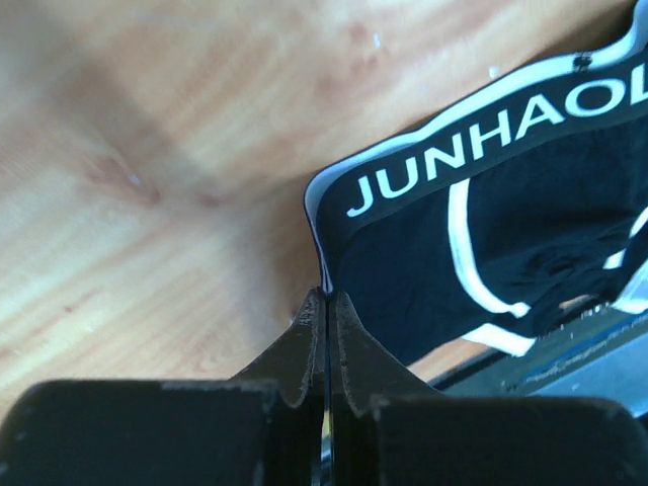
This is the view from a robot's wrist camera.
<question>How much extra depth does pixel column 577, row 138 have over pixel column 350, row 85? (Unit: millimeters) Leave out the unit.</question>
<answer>44</answer>
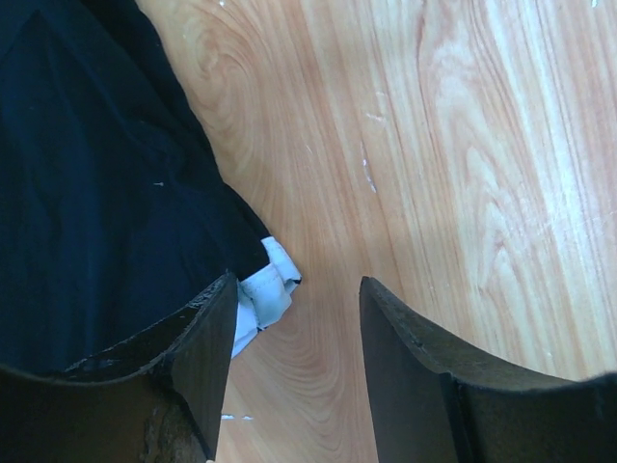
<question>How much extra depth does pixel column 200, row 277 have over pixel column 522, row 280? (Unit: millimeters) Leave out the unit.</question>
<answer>29</answer>
